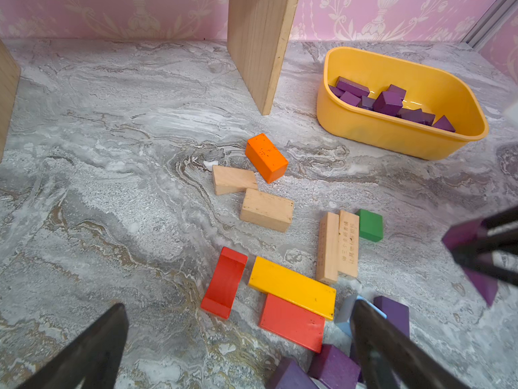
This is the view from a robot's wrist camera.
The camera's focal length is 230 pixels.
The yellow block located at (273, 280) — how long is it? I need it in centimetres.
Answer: Best guess, 9 cm.
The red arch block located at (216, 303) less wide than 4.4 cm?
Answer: yes
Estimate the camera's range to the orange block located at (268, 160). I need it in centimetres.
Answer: The camera is 31 cm from the orange block located at (268, 160).
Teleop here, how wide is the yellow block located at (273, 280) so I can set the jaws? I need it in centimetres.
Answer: Around 3 cm, I'd say.
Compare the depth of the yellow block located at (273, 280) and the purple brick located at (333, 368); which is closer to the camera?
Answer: The purple brick is the nearer one.
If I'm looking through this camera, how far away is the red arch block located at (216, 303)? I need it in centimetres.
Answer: 21 cm.
